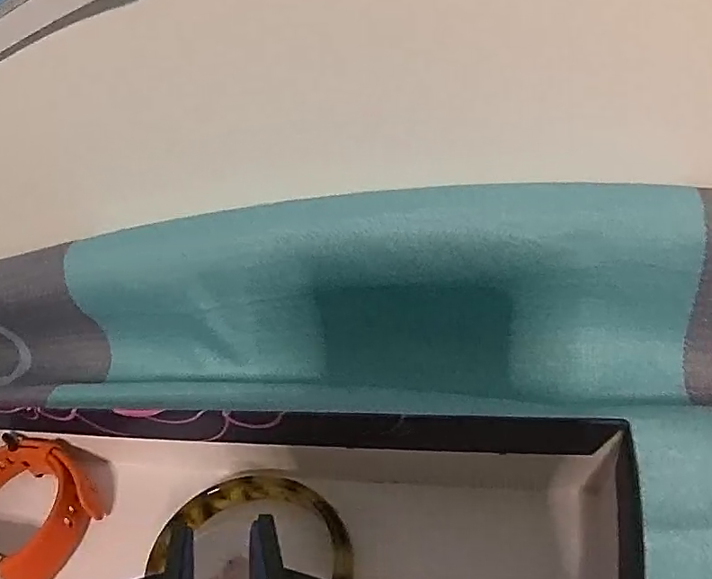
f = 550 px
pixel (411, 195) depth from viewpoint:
19 centimeters
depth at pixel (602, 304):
18 centimeters
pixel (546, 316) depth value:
18 centimeters
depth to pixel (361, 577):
13 centimeters
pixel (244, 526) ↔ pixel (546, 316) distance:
12 centimeters
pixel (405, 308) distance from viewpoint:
20 centimeters
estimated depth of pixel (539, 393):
20 centimeters
